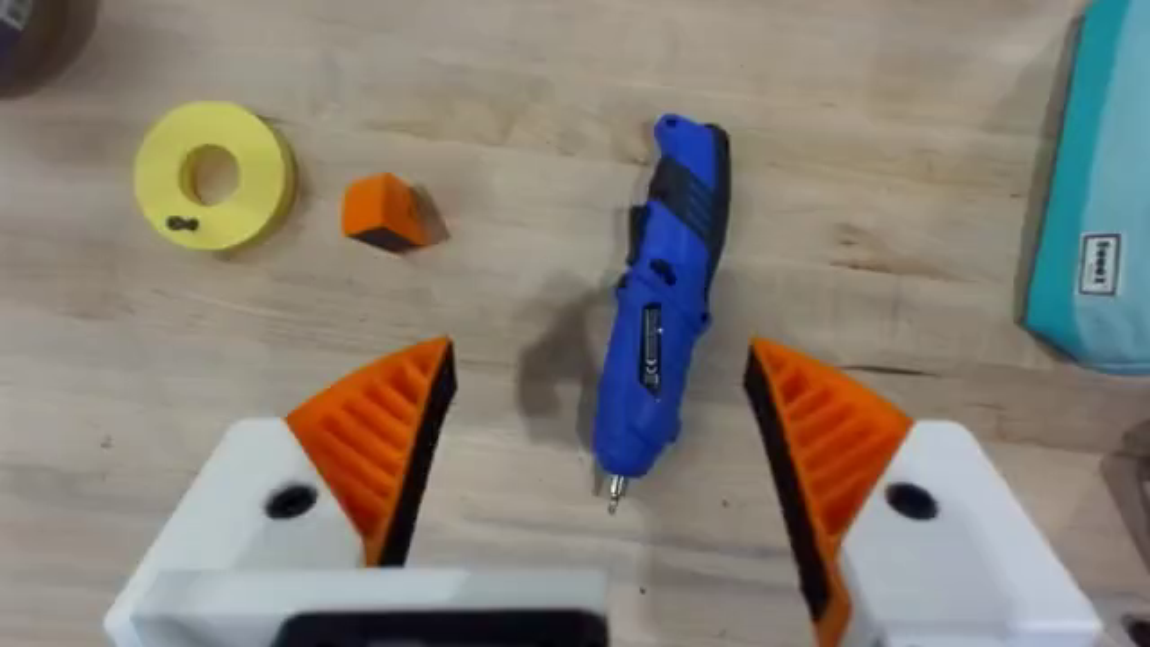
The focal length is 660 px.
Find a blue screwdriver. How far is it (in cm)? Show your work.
Location: (669, 306)
Endpoints: (617, 305), (707, 323)
Apparent span = √((707 − 617)² + (323 − 305)²) = 92 px
Actual span ≈ 5.3 cm
Distance from the camera = focal length × actual span ÷ apparent span = 660 × 5.3 ÷ 92 = 38.0 cm
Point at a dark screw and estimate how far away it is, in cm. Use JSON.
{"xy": [180, 225], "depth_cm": 37.8}
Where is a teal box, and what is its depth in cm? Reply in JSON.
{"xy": [1096, 180], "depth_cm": 36.3}
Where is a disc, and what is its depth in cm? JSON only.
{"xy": [212, 171], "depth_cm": 40.2}
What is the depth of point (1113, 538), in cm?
39.7
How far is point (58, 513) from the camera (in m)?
0.401
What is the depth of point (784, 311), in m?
0.400
